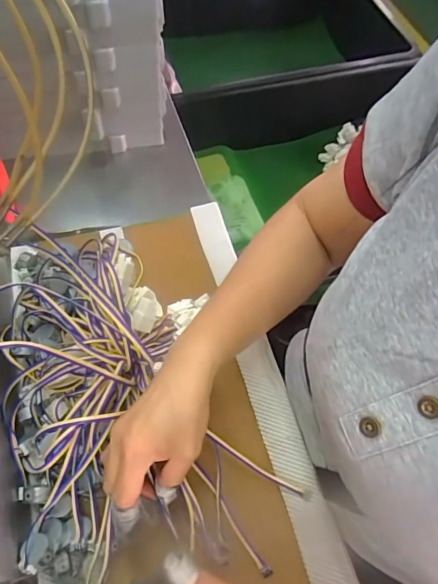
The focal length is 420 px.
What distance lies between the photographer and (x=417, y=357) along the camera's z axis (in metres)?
0.23

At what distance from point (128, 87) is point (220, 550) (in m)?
0.57

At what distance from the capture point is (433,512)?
22.1cm

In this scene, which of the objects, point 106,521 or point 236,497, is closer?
point 106,521

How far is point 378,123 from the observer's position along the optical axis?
31.2 cm

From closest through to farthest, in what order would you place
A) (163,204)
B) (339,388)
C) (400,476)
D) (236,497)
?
(400,476)
(339,388)
(236,497)
(163,204)

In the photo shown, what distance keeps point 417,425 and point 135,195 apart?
1.990 ft

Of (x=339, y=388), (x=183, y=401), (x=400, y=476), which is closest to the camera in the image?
(x=400, y=476)

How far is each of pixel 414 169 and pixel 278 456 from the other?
26.8cm

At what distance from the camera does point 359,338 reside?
25.7cm

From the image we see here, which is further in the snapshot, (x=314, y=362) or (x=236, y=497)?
(x=236, y=497)

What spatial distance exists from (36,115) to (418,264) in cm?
21.9

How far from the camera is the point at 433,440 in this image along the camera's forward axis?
0.23m

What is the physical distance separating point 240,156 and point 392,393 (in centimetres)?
90.3

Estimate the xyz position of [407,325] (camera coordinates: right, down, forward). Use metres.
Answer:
(0.096, 0.020, 0.239)

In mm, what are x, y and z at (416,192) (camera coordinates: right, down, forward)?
(99, -48, 246)

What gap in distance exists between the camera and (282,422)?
0.42 metres

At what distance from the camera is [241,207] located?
95.1cm

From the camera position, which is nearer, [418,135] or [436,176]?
[436,176]

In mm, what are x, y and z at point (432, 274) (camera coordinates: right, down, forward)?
(104, -6, 232)

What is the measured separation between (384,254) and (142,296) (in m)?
0.21

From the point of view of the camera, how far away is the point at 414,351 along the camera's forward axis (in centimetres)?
23.6

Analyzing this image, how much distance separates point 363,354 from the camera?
25.4 cm
